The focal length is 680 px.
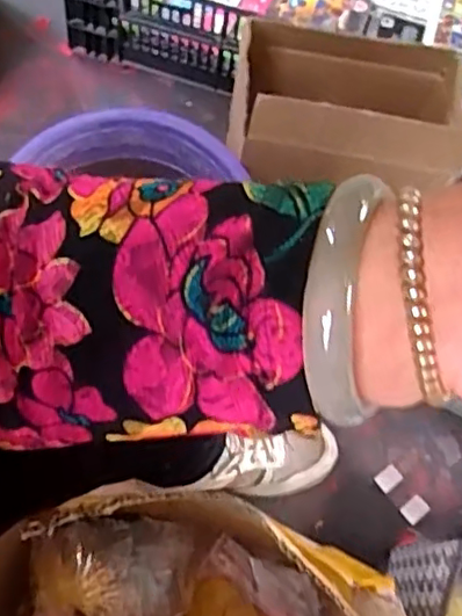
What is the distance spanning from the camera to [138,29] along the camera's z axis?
2.797ft

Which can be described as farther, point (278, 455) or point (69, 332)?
point (278, 455)

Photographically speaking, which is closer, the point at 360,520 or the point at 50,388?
the point at 50,388

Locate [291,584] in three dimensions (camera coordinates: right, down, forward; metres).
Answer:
(0.050, 0.231, 0.632)

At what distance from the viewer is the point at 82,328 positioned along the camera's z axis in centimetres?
21.1

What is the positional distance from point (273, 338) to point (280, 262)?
0.071ft

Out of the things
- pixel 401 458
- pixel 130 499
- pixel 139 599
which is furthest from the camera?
pixel 401 458

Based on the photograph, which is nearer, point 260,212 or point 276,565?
point 260,212

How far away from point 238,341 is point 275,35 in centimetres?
61.3

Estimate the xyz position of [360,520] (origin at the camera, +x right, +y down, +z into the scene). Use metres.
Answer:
(0.129, 0.211, 0.751)

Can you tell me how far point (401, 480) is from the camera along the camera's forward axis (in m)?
0.761

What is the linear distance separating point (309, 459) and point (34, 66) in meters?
0.663

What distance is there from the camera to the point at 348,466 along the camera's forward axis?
0.757m

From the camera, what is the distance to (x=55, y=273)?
213 mm

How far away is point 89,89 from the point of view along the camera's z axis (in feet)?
3.219

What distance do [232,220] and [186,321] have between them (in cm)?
3.2

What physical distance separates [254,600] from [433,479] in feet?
0.837

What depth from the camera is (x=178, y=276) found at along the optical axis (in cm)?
20.2

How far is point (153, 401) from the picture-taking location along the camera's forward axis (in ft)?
0.720

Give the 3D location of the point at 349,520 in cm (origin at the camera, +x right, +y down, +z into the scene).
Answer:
(11.9, 21.2, 75.1)

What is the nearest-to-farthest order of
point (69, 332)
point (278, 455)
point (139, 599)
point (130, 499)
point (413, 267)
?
point (413, 267)
point (69, 332)
point (130, 499)
point (139, 599)
point (278, 455)

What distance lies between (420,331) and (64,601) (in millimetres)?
490

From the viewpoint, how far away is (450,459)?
783mm
